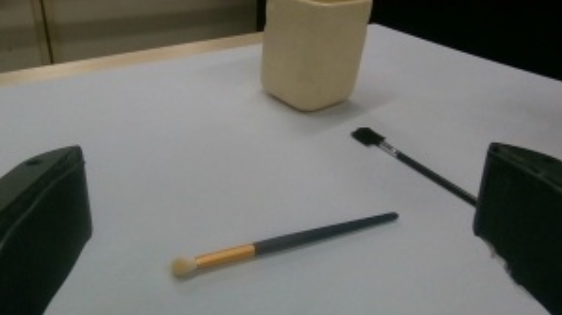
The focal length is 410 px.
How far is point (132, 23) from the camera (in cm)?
159.6
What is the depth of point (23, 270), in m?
0.066
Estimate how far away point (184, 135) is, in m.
0.360
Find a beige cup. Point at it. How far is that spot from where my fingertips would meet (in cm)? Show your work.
Where the fingertips would meet: at (276, 160), depth ≈ 11.4 cm
Beige cup: at (317, 14), depth ≈ 35.9 cm
Ahead = object depth − fingertip depth = 35.9 − 11.4 = 24.5 cm
Right of the fingertips ≈ 5.7 cm
Down from the fingertips ≈ -11.3 cm
Straight-line distance = √(ahead² + right² + down²) = √(24.5² + 5.7² + (-11.3)²) = 27.6 cm
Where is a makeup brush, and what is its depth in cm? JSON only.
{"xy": [248, 250], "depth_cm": 24.1}
